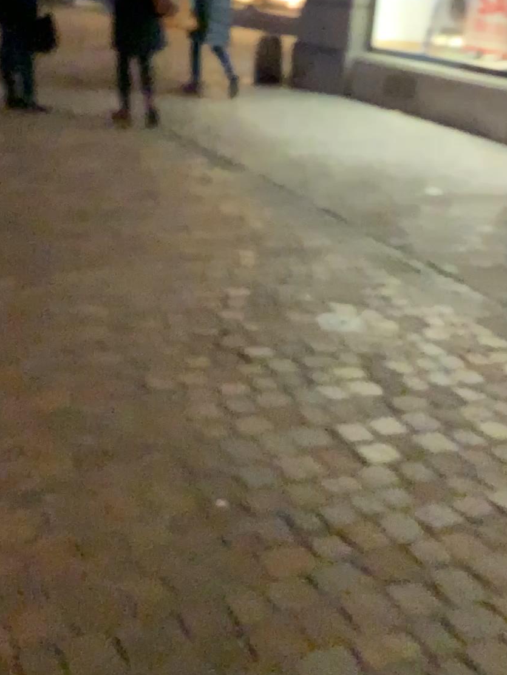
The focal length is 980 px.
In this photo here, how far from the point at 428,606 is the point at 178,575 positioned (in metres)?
0.51

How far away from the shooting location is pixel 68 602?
195 centimetres

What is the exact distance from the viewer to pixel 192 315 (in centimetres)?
342

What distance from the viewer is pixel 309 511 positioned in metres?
2.32

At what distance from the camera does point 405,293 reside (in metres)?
3.89

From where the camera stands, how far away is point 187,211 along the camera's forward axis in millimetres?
4701

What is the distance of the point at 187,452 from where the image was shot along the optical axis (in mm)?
2528

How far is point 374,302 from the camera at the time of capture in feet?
12.3

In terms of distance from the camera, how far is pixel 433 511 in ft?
7.77

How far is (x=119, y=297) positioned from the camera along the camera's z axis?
3.54 metres

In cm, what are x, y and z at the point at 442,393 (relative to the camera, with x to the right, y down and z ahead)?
(58, 17, 303)

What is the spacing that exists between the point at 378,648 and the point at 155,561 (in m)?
0.50

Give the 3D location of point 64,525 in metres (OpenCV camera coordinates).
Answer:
(-0.42, 0.41, 2.19)

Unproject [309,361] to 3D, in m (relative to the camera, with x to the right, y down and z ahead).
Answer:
(0.18, 0.08, 3.15)
